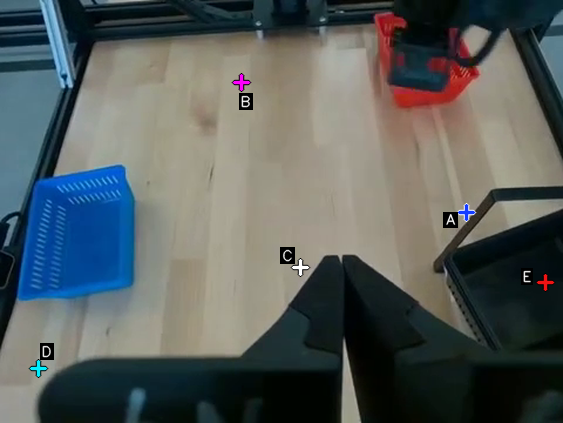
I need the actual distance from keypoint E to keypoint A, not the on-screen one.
0.125 m.

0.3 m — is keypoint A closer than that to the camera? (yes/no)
No.

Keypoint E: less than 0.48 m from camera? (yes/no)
Yes.

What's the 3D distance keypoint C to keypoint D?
0.316 m.

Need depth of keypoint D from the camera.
0.434 m.

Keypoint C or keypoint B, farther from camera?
Keypoint B.

